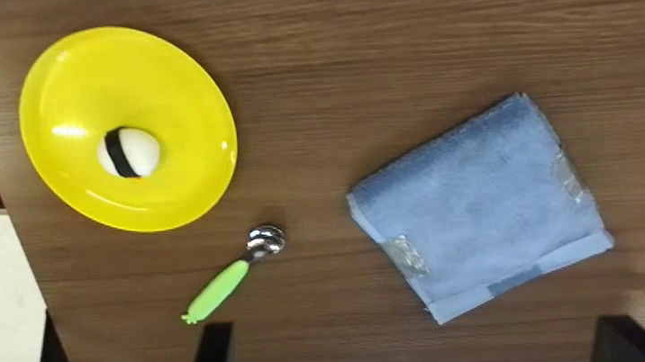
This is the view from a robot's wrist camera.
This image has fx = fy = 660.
Width of the cloth near (483, 201) please. Use millimeters.

176 mm.

Estimate depth: the table near (311, 22). Use millimeters.

522 mm.

Test: the yellow plate near (131, 201) width greater than 80 mm? Reply YES or NO.

YES.

Between the green-handled spoon near (219, 291) and the cloth near (483, 201), how far is it (millimeters)?

275 mm.

Is it the green-handled spoon near (219, 291) or the cloth near (483, 201) that's closer to the camera?

The cloth.

